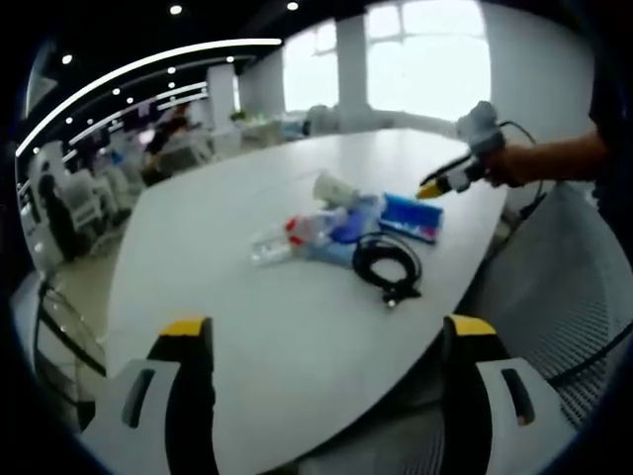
Input: Give the depth of the point at 195,140 relative to the camera. Use metres. A rough figure will do. Reply in plain English.
Output: Relative to the camera, the point at 195,140 sits at a depth of 1.65m.
Input: camera-to-point at 365,356 minus camera-to-point at 383,383 (metres)? A rough figure will do. Reply in plain English.
Output: Compared with the point at 383,383, the point at 365,356 is farther from the lens by 0.03m.
Input: So how far away from us is the point at 161,138 in this picture (metres)? A rough figure will do. Reply in plain English.
Output: The distance between the camera and the point at 161,138 comes out to 1.57m.
Input: Please verify whether the lens is less than 0.5m from the point at 373,165. (yes/no)
Output: No.
